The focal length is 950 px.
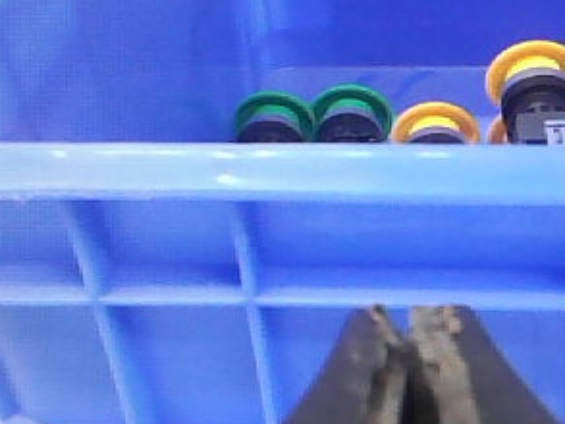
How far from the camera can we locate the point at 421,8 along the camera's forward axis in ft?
1.519

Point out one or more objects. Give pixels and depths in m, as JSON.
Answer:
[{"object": "green button", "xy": [270, 114], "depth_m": 0.407}]

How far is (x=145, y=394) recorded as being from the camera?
0.211 metres

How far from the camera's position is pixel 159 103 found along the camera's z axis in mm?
343

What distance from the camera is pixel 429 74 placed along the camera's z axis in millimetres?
479

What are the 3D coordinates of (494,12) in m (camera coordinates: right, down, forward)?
(0.104, -0.099, 0.458)

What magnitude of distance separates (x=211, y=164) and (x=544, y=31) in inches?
13.18

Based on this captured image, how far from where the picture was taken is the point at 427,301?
0.177 meters

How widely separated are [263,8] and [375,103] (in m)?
0.093

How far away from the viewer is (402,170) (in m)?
0.162

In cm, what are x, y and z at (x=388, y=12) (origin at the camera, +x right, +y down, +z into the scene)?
(5.2, -10.0, 46.7)

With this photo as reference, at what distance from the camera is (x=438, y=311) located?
0.361 feet

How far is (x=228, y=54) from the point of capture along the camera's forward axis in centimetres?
43.0

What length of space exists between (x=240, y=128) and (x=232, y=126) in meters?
0.014

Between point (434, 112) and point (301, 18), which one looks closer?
point (434, 112)

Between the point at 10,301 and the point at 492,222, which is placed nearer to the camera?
the point at 492,222

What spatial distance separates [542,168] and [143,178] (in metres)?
0.069

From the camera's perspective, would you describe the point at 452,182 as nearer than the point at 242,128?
Yes
